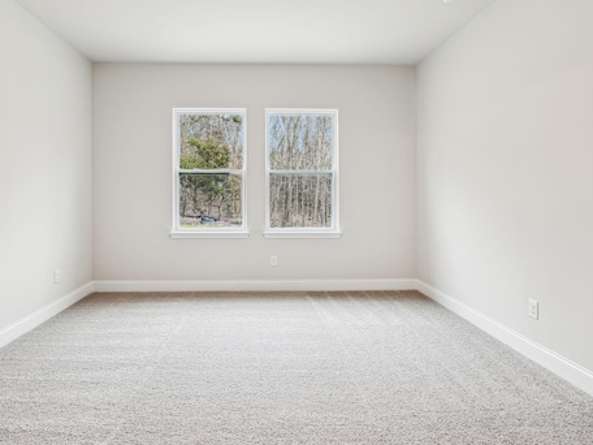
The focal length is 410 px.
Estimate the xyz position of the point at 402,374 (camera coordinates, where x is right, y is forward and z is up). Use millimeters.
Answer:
(625, 2576, -901)

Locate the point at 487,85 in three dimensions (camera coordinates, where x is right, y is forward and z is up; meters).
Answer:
(1.47, 3.29, 1.07)

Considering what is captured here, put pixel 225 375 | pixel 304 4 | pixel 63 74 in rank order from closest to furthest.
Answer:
1. pixel 225 375
2. pixel 304 4
3. pixel 63 74

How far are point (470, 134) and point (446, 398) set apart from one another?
87.0 inches

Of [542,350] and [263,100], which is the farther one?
[263,100]

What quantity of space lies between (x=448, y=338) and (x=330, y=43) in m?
2.76

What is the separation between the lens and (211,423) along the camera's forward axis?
1.95 m

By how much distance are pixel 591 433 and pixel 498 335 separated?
1.25 meters

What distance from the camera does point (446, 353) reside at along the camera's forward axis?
9.62ft

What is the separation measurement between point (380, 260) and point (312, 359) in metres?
2.23

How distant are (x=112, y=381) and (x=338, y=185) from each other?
10.1ft

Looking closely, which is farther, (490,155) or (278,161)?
(278,161)

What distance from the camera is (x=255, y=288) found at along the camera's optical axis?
4.62 meters

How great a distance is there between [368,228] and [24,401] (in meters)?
3.54

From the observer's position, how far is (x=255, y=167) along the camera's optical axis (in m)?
4.58

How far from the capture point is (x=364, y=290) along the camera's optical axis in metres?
4.69

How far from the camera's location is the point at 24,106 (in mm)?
3032

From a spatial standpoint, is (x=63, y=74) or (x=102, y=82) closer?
(x=63, y=74)

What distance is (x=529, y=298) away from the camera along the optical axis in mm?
2885

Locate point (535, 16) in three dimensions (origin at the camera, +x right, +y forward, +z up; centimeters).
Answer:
(153, 272, 133)

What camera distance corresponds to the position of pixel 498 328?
10.6ft

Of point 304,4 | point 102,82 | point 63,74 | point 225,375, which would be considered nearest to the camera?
point 225,375

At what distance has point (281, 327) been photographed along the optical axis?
3.41 metres
